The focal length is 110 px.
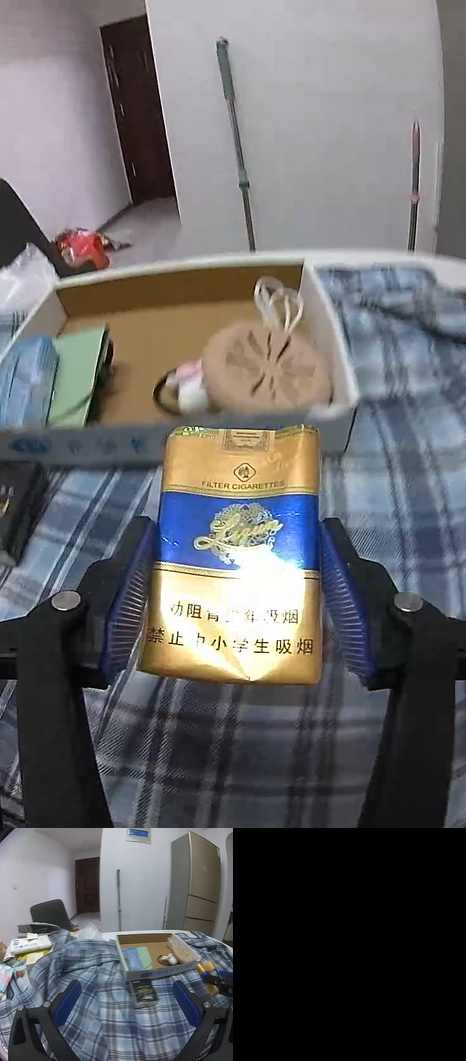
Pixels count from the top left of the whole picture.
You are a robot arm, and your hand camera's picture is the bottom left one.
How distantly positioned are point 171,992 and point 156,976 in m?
0.055

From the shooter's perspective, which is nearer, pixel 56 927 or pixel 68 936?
pixel 68 936

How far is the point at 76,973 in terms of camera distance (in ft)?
0.846

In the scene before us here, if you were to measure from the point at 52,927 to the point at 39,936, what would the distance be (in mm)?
92

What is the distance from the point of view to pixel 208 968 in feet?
0.586

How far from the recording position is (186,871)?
79.2 cm

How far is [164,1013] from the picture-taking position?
17.2 centimetres

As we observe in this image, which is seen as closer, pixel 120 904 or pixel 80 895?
pixel 120 904

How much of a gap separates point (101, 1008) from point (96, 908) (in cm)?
401.2

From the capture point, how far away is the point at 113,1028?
0.154 metres

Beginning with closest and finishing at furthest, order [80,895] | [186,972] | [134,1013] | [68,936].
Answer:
[134,1013], [186,972], [68,936], [80,895]

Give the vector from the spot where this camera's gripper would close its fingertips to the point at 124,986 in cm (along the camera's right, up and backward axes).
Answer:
(0.5, -5.2, -9.9)

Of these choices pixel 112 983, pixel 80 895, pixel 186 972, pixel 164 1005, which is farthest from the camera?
pixel 80 895

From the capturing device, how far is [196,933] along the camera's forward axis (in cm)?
51.9

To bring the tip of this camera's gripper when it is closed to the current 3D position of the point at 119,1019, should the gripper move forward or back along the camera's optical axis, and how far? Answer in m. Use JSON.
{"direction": "forward", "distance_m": 0.042}

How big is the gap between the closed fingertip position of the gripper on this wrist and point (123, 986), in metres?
0.112

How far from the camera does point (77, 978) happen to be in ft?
0.779

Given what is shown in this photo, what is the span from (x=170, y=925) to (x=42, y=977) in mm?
1526

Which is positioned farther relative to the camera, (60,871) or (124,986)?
(60,871)

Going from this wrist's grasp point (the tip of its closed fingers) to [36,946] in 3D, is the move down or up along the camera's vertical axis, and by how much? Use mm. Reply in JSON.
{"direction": "up", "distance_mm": 36}

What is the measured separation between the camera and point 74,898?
3.509m

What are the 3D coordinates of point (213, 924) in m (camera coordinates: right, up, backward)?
(1.219, 0.284, -0.985)

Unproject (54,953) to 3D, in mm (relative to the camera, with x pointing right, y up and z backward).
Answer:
(-185, -23, -286)

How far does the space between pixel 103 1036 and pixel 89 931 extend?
0.348 metres

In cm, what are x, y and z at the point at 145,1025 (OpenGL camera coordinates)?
(4.9, -14.7, -15.6)

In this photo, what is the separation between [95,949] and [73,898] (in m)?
3.862

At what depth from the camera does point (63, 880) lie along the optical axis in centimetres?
252.8
